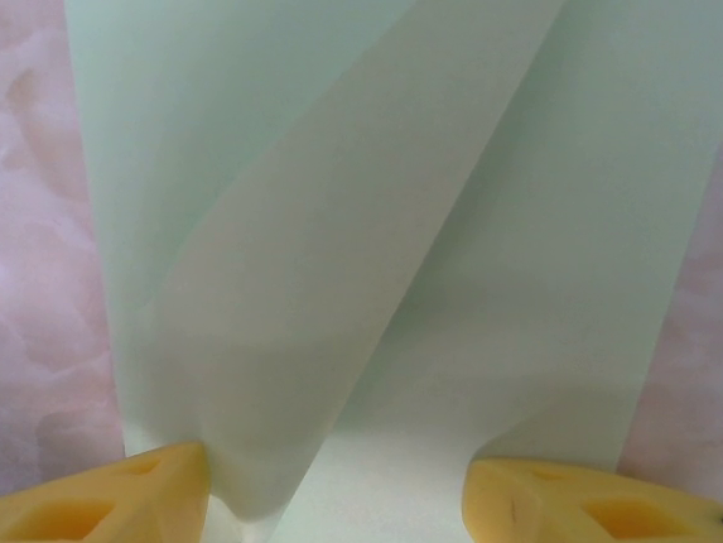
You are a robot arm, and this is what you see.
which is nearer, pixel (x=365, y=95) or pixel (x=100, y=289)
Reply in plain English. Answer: Pixel (x=365, y=95) and pixel (x=100, y=289) differ in depth, and the closer of them is pixel (x=365, y=95).
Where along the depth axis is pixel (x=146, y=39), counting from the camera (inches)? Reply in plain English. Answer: Pixel (x=146, y=39) sits 2.7 inches from the camera.
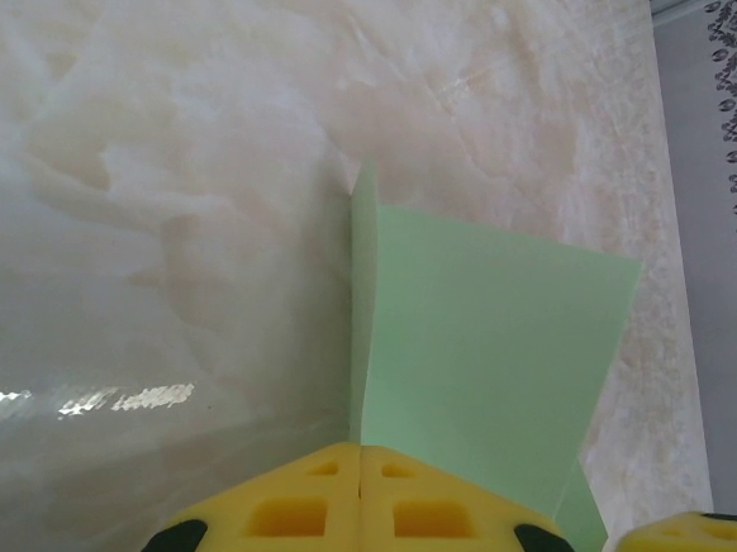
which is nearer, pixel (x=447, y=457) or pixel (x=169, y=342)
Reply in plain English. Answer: Pixel (x=447, y=457) and pixel (x=169, y=342) differ in depth, and the closer of them is pixel (x=169, y=342).
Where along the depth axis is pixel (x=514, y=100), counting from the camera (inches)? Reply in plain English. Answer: Pixel (x=514, y=100) sits 9.2 inches from the camera.
